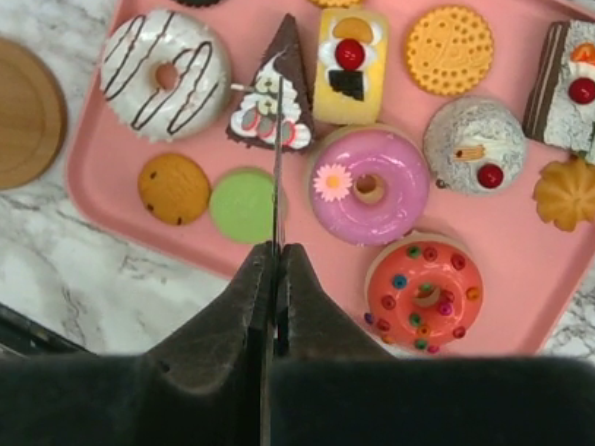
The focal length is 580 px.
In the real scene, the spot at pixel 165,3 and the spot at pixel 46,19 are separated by 7 centimetres, point to point.
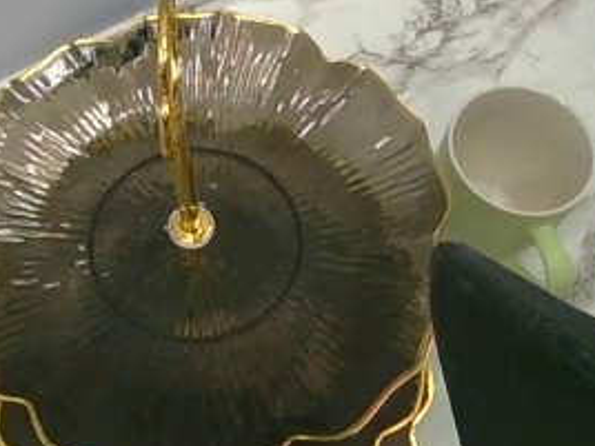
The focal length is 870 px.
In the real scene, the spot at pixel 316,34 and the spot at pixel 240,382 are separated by 41 centimetres, point to point.
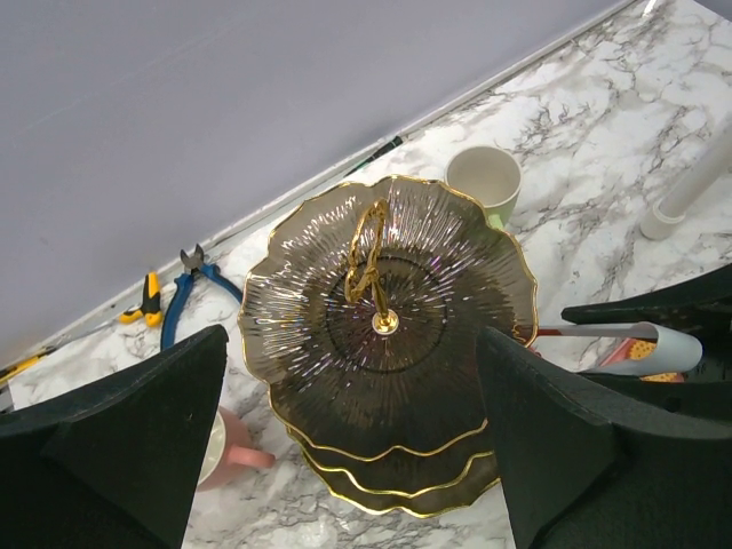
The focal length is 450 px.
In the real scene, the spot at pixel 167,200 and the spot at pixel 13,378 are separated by 30 centimetres, point to point.
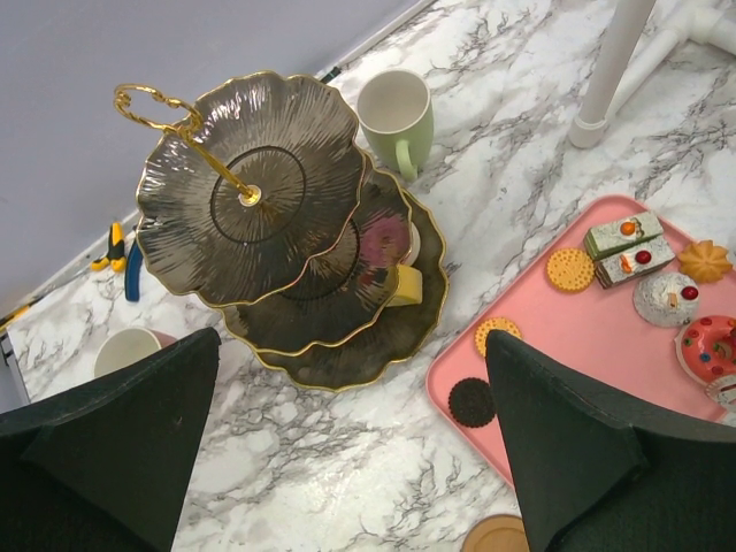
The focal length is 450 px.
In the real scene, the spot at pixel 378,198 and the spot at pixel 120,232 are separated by 42 centimetres, point to point.
